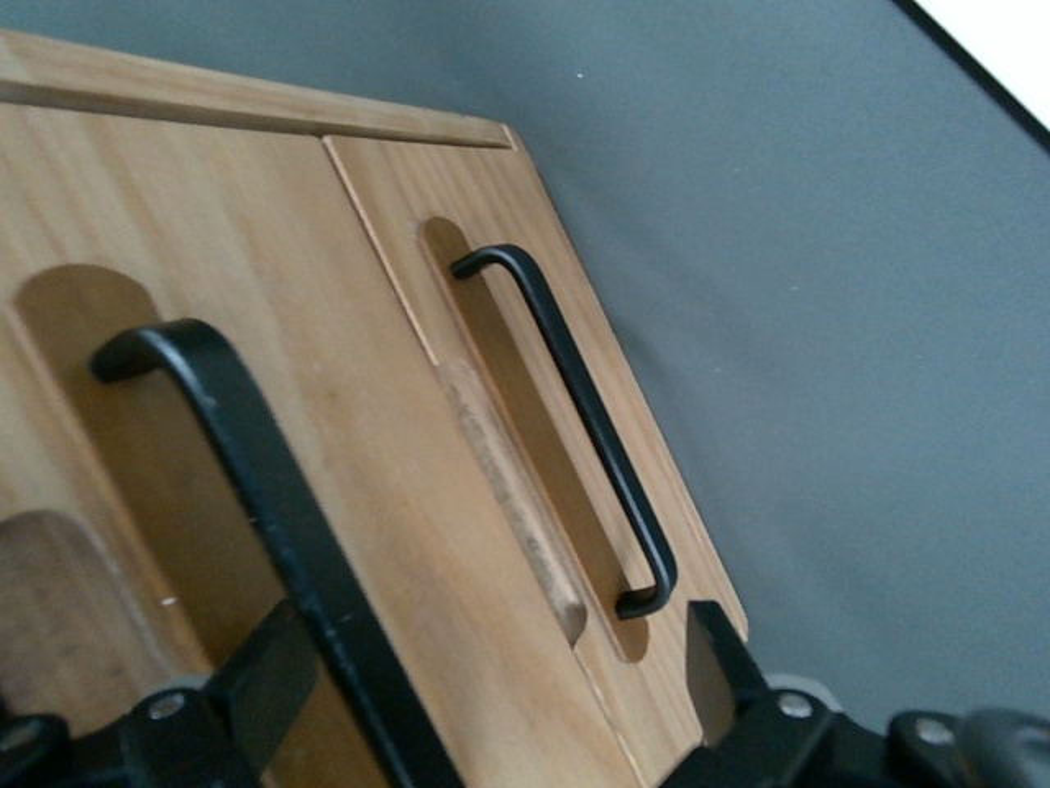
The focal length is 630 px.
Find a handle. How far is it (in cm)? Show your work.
Pixel: (191, 352)
Edge pixels: (139, 328), (440, 741)
Apparent size = √((440 - 139)² + (741 - 328)²) = 511 px
Real size ≈ 10.5 cm
Distance from the camera = focal length · real size / apparent size = 630 · 10.5 / 511 = 12.9 cm
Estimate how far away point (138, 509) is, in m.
0.132
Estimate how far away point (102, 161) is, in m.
0.153
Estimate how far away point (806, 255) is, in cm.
31.6
